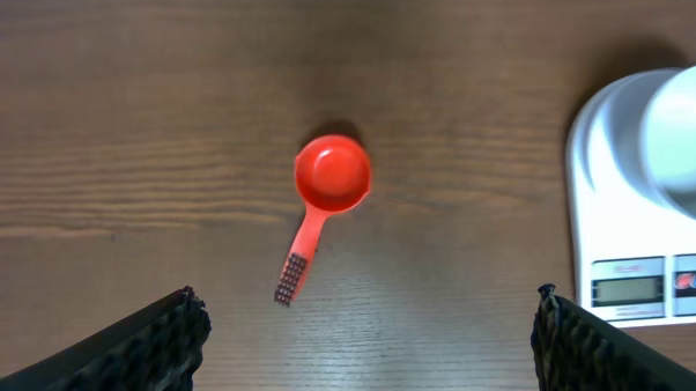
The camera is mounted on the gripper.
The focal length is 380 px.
In the photo, the scale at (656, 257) is found to the right of the gripper.
The remaining forward travel before the fingers are even with the scale is 191 millimeters.
